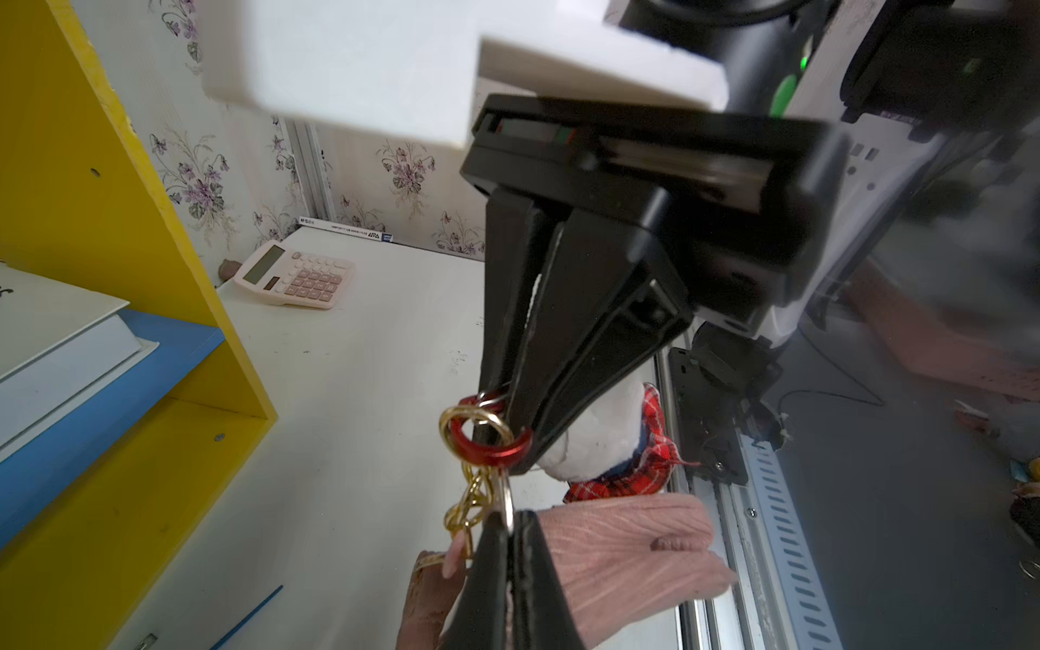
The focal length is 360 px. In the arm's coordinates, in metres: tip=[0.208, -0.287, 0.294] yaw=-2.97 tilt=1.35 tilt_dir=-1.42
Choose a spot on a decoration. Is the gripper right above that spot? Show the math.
Decoration: pixel (597, 444)
Going straight down, the gripper lands: below the image
Error right in the image ≈ 0.031 m
Error up in the image ≈ 0.034 m
Image right, in the arm's axes = (cos(yaw), sin(yaw)) = (cos(-2.97), sin(-2.97)) = (-0.985, -0.171)
Image up, in the arm's axes = (-sin(yaw), cos(yaw)) = (0.171, -0.985)
Move = error right * image right + error up * image up = 0.031 * (-0.985, -0.171) + 0.034 * (0.171, -0.985) = (-0.025, -0.039) m
Target = tip + move = (0.208, -0.287) + (-0.025, -0.039) = (0.183, -0.326) m
Distance to move = sqrt((-0.025)^2 + (-0.039)^2) = 0.046 m
Lined up (within 0.02 m)? 0.046 >= 0.02, so no
